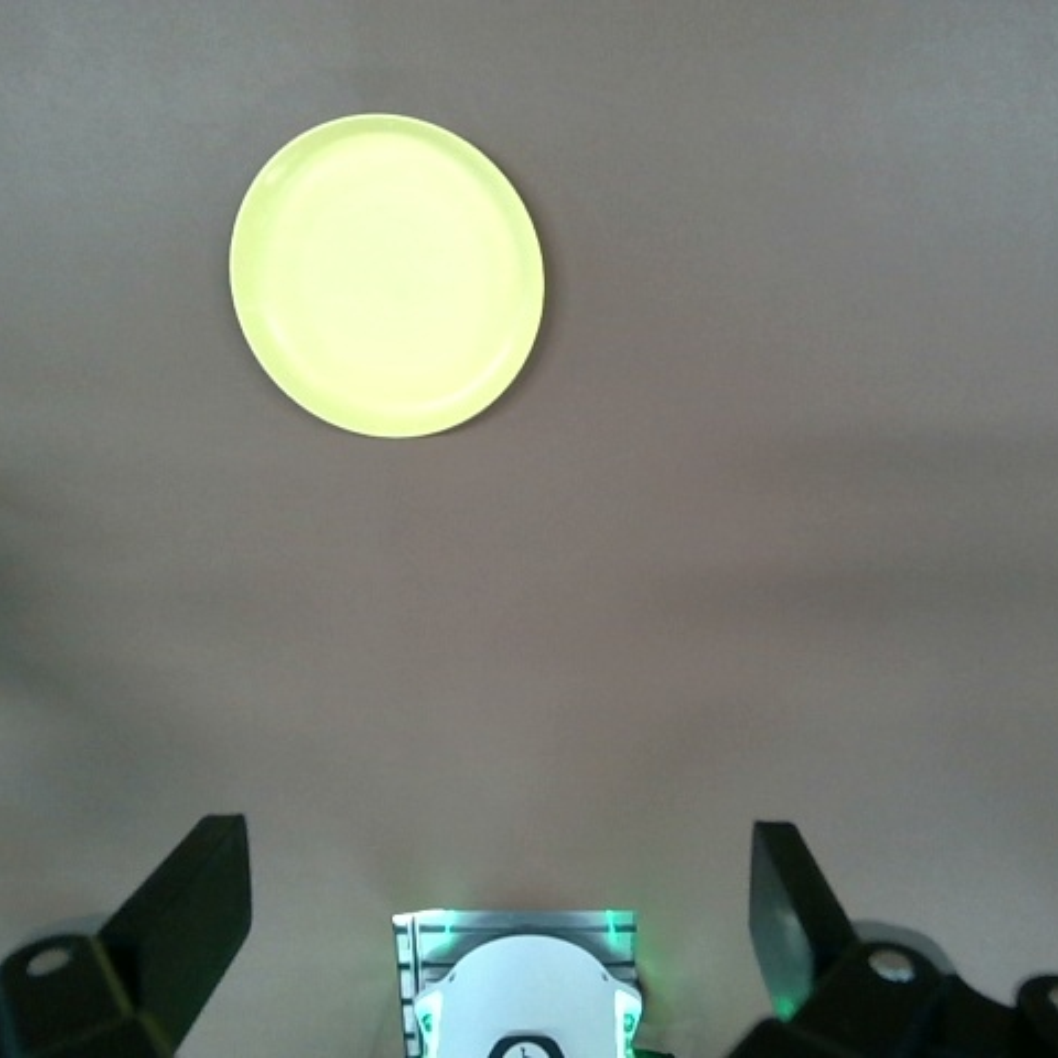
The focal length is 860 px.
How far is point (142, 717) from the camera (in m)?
0.608
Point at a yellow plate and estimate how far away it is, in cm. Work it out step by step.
Pixel: (386, 247)
Endpoints: (386, 115), (386, 435)
Span in pixels = 435 - 115 = 320 px
Real span ≈ 18.4 cm
Distance = focal length · real span / span in pixels = 860 · 18.4 / 320 = 49.4 cm
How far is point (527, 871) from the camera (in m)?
0.656
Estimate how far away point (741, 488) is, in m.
0.560
